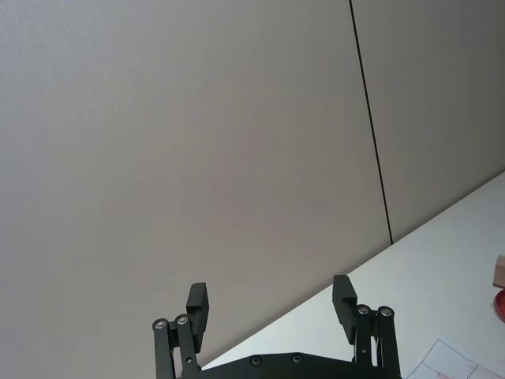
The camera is 31.5 cm above the work surface.
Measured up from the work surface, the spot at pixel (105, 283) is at 8.3 cm.
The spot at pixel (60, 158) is 22.6 cm above the work surface.
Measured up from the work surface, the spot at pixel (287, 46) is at 29.5 cm.
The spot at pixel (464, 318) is 0.0 cm above the work surface.
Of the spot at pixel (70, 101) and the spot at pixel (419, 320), the spot at pixel (70, 101) is higher.
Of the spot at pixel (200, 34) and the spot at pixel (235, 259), the spot at pixel (235, 259) is lower.
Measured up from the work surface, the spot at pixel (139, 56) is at 30.8 cm.
